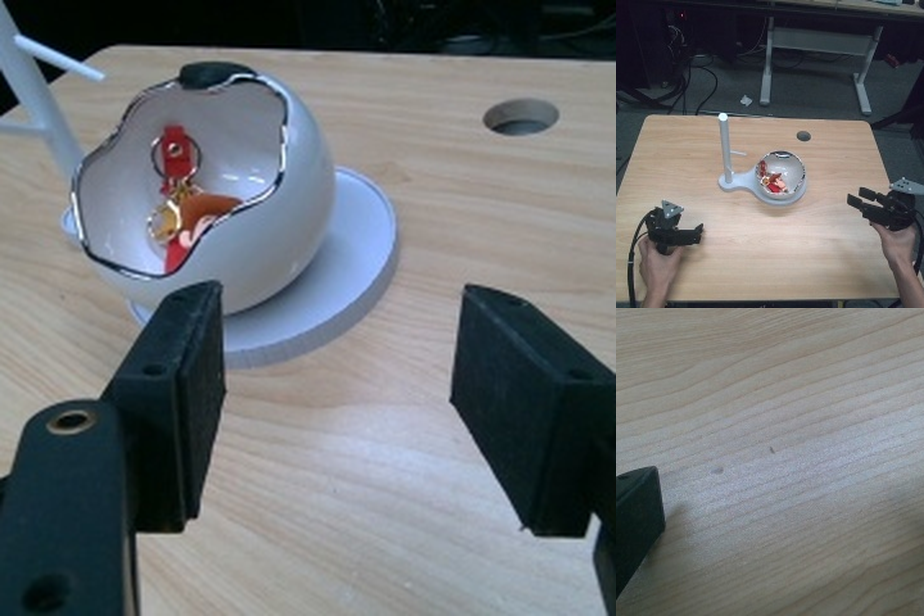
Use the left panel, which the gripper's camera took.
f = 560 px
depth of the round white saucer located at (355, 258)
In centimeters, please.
31.0 centimeters
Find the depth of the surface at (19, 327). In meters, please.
0.357 meters
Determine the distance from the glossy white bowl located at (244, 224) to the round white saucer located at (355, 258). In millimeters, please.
93 millimeters
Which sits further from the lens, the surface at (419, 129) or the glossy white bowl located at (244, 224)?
the surface at (419, 129)
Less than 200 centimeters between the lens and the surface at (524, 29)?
yes
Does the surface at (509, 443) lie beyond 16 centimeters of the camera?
no
